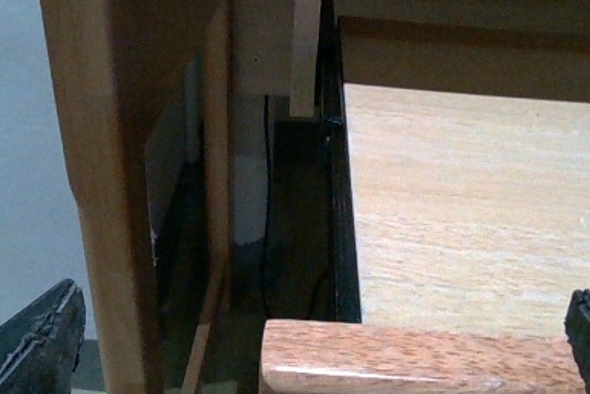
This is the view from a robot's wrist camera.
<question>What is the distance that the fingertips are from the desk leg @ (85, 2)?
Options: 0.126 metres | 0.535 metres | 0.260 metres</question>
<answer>0.260 metres</answer>
